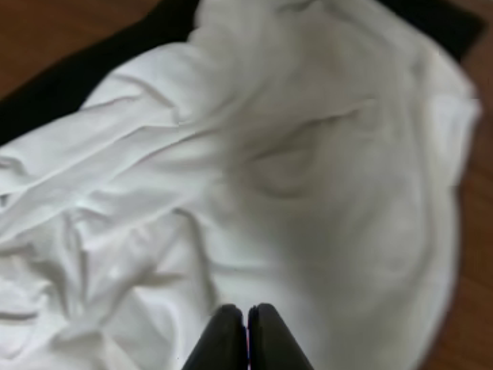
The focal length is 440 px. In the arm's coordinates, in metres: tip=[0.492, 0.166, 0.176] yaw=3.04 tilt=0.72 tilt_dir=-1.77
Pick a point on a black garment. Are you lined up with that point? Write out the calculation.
Black garment: pixel (49, 96)
Spot straight below the gripper: (219, 299)
Gap right in the image ≈ -0.117 m
Gap up in the image ≈ 0.129 m
Image right, in the arm's axes = (cos(yaw), sin(yaw)) = (cos(3.04), sin(3.04)) = (-0.995, 0.101)
Image up, in the arm's axes = (-sin(yaw), cos(yaw)) = (-0.101, -0.995)
Move = gap right · image right + gap up · image up = -0.117 · (-0.995, 0.101) + 0.129 · (-0.101, -0.995) = (0.103, -0.140) m
Target = tip + move = (0.492, 0.166) + (0.103, -0.140) = (0.595, 0.026) m
Distance to move = √(0.103² + (-0.140)²) = 0.174 m
Lined up (within 0.02 m)? 0.174 ≥ 0.02, so no
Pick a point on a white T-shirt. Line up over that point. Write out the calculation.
White T-shirt: pixel (241, 180)
Spot straight below the gripper: (219, 299)
Gap right in the image ≈ 0.011 m
Gap up in the image ≈ 0.069 m
Image right, in the arm's axes = (cos(yaw), sin(yaw)) = (cos(3.04), sin(3.04)) = (-0.995, 0.101)
Image up, in the arm's axes = (-sin(yaw), cos(yaw)) = (-0.101, -0.995)
Move = gap right · image right + gap up · image up = 0.011 · (-0.995, 0.101) + 0.069 · (-0.101, -0.995) = (-0.018, -0.068) m
Target = tip + move = (0.492, 0.166) + (-0.018, -0.068) = (0.474, 0.098) m
Distance to move = √((-0.018)² + (-0.068)²) = 0.070 m
Lined up already (within 0.02 m)? 0.070 ≥ 0.02, so no
